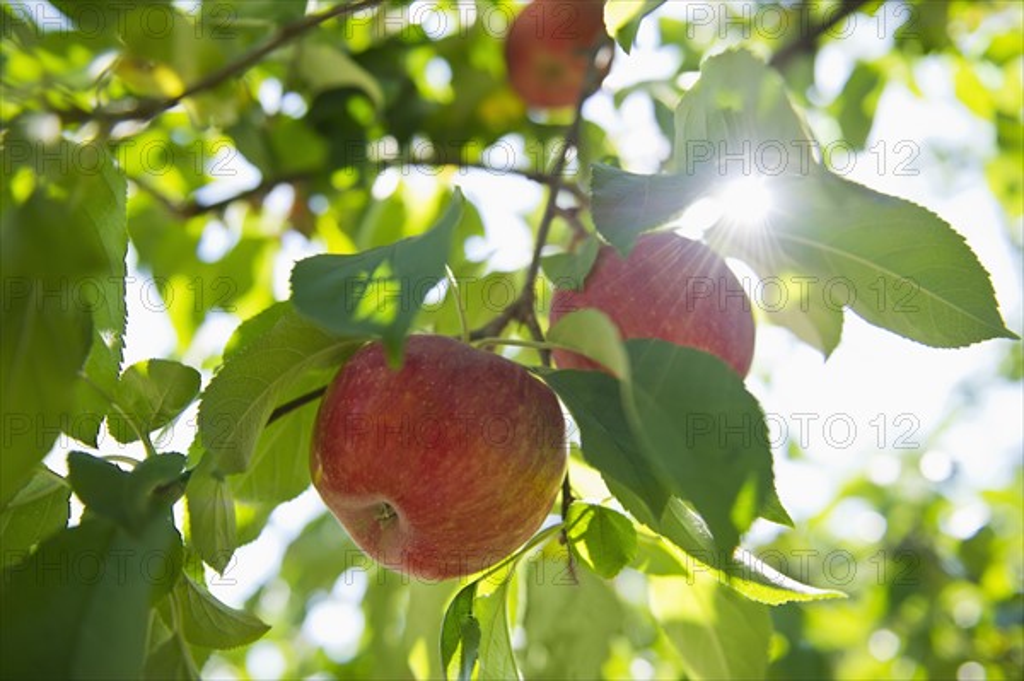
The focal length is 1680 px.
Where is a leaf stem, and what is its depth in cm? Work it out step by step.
Pixel: (523, 550)
Edges: (475, 581), (564, 523)
Size in pixels = √((564 − 475)² + (581 − 523)²) = 106 px
Physical size ≈ 3.3 cm
Distance = focal length × physical size ÷ size in pixels = 1680 × 3.3 ÷ 106 = 52.3 cm
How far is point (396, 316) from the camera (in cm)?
41.0
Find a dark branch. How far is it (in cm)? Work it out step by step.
Pixel: (297, 178)
Edges: (140, 188), (577, 185)
Size in pixels = √((577 − 140)² + (188 − 185)²) = 437 px
Physical size ≈ 21.2 cm
Distance = focal length × physical size ÷ size in pixels = 1680 × 21.2 ÷ 437 = 81.5 cm
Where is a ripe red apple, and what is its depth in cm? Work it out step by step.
Pixel: (437, 456)
Edges: (314, 439), (564, 473)
Size in pixels = √((564 − 314)² + (473 − 439)²) = 252 px
Physical size ≈ 7.3 cm
Distance = focal length × physical size ÷ size in pixels = 1680 × 7.3 ÷ 252 = 48.7 cm
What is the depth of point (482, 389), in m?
0.49
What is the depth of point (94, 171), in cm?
50.5
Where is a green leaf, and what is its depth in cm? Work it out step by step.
Pixel: (881, 261)
Edges: (772, 190), (1014, 337)
Size in pixels = √((1014 − 772)² + (337 − 190)²) = 283 px
Physical size ≈ 8.3 cm
Distance = focal length × physical size ÷ size in pixels = 1680 × 8.3 ÷ 283 = 49.3 cm
